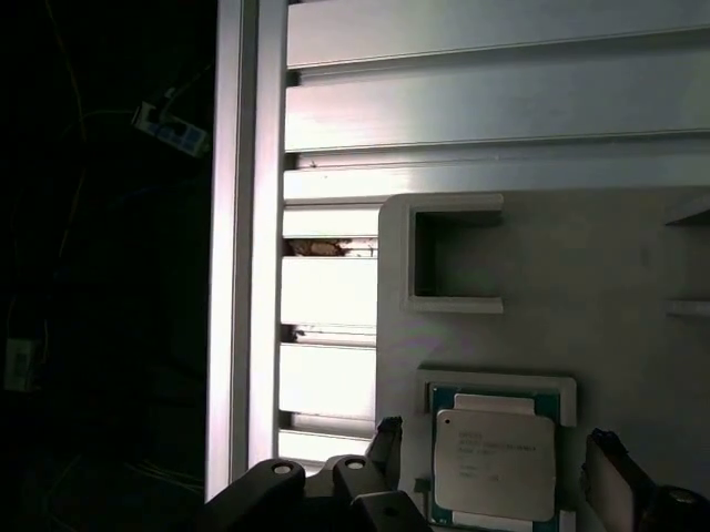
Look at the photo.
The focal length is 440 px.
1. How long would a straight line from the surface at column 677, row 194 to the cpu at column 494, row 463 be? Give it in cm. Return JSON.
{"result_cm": 11.7}
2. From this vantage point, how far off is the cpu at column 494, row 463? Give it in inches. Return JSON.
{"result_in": 6.1}
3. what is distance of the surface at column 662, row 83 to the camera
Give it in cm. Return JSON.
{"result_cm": 16.6}
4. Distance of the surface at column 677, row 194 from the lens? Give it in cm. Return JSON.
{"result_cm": 15.7}
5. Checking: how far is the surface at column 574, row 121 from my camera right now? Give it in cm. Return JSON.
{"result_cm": 17.3}
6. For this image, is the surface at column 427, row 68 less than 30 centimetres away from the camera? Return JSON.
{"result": true}
